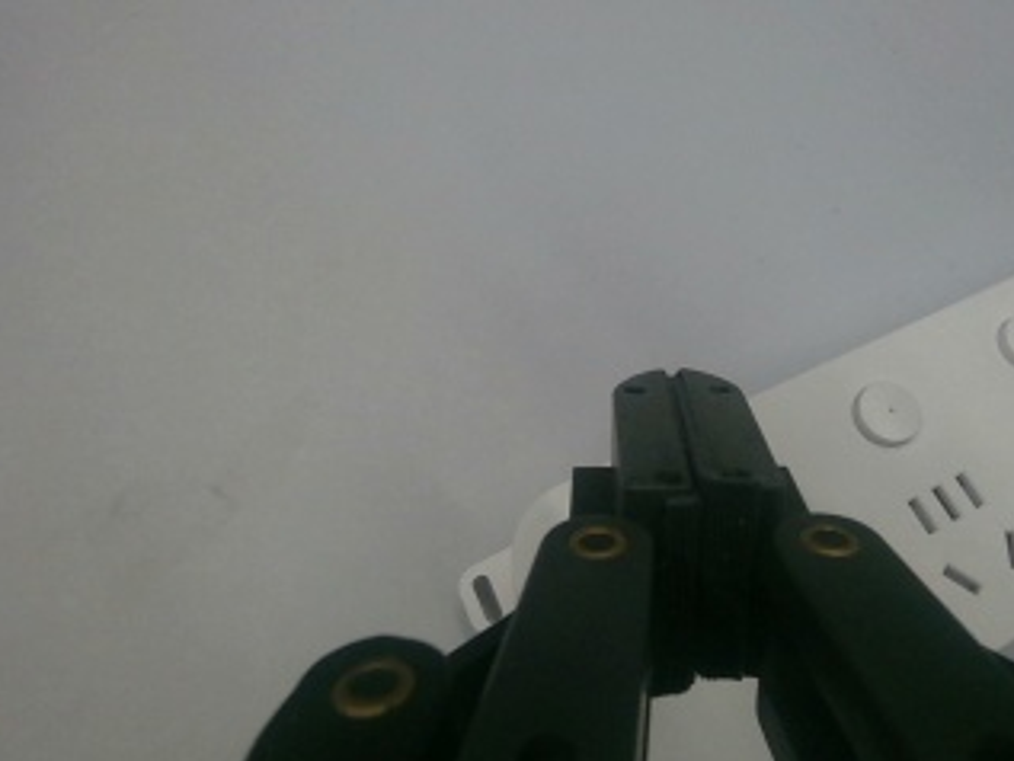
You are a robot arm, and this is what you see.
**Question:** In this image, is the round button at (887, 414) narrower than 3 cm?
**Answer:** yes

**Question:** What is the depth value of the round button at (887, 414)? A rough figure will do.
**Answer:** approximately 15 cm

